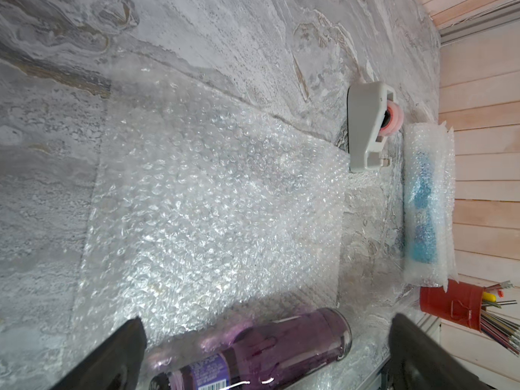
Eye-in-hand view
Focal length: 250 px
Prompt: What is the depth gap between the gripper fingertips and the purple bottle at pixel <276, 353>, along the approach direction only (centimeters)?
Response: ~8.0 centimeters

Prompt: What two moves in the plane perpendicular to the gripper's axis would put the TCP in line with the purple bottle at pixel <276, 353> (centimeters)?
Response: right 1.0 centimeters, down 14.8 centimeters

